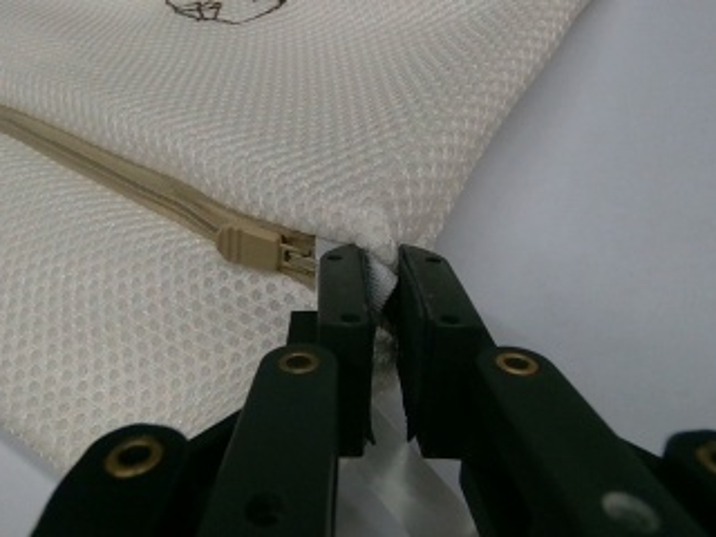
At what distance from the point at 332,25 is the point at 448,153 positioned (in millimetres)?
102

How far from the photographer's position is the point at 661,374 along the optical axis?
0.121 metres

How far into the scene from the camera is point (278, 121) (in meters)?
0.145

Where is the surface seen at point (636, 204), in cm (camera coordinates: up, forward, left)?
(1.9, 14.7, -8.2)

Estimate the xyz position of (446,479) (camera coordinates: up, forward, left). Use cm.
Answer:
(-3.9, 8.9, -1.6)

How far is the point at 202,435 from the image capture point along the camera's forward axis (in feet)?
0.208

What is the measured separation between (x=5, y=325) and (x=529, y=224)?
0.468 ft

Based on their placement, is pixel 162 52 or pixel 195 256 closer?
pixel 195 256

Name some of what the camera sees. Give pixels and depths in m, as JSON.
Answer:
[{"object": "beige zip slider", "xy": [258, 245], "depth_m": 0.108}]

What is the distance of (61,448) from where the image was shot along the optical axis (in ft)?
0.314

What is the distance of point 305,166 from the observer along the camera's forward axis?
0.118 metres

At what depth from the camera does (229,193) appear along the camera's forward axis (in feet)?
0.388

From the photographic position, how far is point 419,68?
0.164 meters

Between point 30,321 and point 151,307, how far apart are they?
32mm

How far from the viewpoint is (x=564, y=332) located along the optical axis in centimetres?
12.8

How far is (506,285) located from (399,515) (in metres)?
0.069

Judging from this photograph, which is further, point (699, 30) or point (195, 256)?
point (699, 30)

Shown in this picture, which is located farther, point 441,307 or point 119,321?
point 119,321
